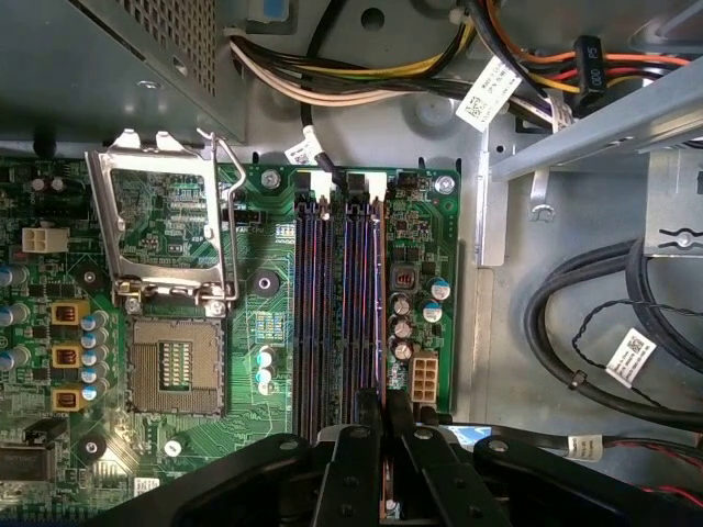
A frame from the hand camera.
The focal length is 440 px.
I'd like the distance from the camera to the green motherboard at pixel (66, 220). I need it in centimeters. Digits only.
18.0
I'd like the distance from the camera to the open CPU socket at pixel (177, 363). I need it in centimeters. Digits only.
18.4
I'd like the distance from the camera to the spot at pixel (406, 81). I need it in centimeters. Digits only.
17.3
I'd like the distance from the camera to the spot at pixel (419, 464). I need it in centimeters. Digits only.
9.8
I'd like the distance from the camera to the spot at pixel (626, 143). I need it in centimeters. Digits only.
13.0
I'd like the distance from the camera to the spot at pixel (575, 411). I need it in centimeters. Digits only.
20.1
